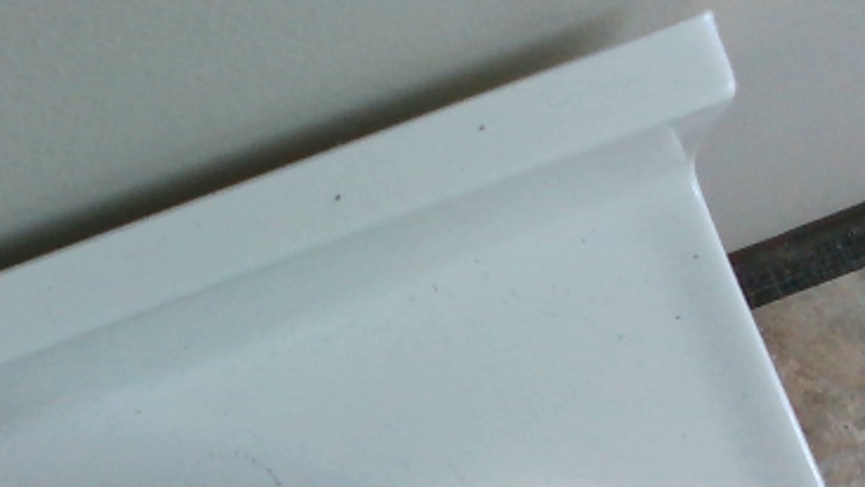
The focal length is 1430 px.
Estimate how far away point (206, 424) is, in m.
0.328
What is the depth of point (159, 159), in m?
0.275
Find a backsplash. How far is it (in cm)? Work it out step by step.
Pixel: (235, 254)
Opposite edges: (102, 234), (131, 314)
Size in pixels = sqrt((131 - 102)**2 + (314 - 234)**2) = 85 px
Actual size ~ 1.7 cm
Depth = focal length * actual size / size in pixels = 1430 * 1.7 / 85 = 28.6 cm
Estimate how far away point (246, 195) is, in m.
0.279
